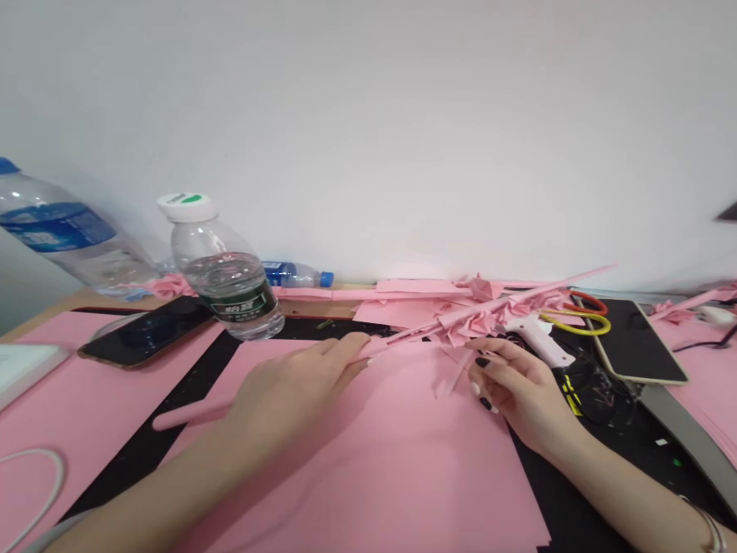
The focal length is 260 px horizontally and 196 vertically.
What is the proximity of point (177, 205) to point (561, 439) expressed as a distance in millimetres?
368

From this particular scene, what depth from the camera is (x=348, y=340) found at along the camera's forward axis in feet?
0.753

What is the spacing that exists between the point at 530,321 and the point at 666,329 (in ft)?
0.691

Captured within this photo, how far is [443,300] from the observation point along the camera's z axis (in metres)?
0.392

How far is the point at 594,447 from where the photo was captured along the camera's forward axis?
0.184 m

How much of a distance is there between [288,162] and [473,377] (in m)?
1.759

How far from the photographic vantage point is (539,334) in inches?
12.32

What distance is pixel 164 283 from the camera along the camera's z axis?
0.354 m

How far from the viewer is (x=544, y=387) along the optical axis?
0.204 metres

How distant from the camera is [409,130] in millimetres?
1211

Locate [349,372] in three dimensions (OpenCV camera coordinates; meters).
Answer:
(-0.015, 0.109, 0.230)

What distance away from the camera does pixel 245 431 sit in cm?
19.3

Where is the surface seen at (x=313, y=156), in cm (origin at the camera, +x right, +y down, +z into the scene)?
(-29.3, -87.2, 148.6)

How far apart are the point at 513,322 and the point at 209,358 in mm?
376

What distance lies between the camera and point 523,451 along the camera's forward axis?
0.765ft

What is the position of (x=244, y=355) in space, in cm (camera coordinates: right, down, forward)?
(-14.2, 12.4, 33.6)
